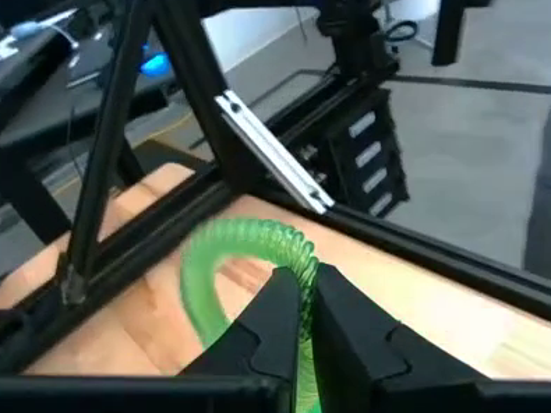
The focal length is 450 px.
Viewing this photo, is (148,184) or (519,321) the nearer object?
(519,321)

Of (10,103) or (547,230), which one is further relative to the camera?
(10,103)

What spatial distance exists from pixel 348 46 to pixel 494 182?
1.194m

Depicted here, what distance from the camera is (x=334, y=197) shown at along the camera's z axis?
593 mm

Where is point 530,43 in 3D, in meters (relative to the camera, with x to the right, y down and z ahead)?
(1.261, -0.804, 2.253)

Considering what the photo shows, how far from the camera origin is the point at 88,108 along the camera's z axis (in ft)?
2.404

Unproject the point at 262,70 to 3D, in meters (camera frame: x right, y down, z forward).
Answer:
(-0.087, -0.919, 3.051)

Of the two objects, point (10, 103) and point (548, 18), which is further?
point (548, 18)

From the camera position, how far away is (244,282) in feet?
1.292

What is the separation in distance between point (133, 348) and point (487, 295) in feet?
0.911

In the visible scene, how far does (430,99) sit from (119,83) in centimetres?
200.3

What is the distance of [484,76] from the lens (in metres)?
2.154

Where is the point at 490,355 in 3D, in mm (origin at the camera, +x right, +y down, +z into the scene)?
(131, 91, 277)

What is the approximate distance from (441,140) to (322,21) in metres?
1.432

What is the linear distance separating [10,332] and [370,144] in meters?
0.456

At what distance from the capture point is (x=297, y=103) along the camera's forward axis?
581 millimetres

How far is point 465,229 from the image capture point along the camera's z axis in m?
1.440

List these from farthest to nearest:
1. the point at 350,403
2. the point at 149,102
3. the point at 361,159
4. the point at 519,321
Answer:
the point at 149,102, the point at 361,159, the point at 519,321, the point at 350,403

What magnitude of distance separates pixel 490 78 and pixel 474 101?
0.205 m

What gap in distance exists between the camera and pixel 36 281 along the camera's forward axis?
48.9 cm

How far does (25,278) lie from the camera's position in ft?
1.638

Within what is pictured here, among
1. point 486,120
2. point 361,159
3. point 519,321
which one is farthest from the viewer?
point 486,120

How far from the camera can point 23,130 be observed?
76.2cm
